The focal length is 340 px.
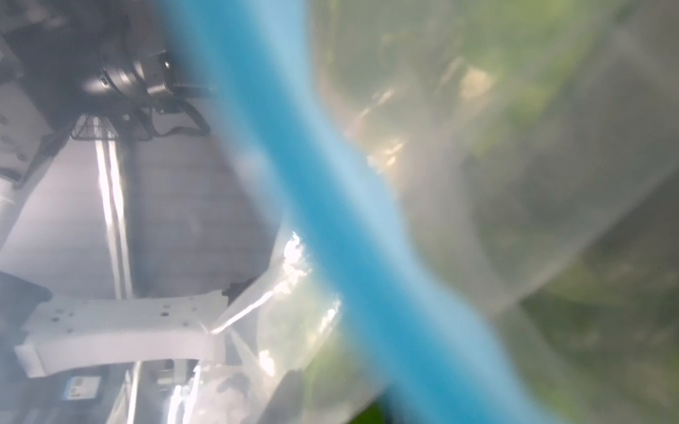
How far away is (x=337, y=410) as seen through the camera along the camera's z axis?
80 millimetres

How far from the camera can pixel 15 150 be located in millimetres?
198

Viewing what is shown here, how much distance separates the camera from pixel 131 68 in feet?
0.588

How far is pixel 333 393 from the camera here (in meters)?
0.092

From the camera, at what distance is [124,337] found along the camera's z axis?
0.286 meters

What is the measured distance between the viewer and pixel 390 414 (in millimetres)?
77

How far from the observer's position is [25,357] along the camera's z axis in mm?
318
